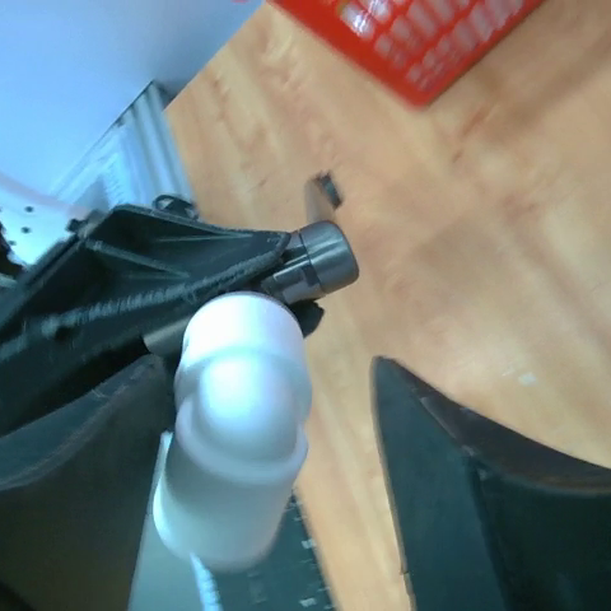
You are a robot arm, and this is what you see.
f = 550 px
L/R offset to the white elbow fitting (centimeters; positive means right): -0.3
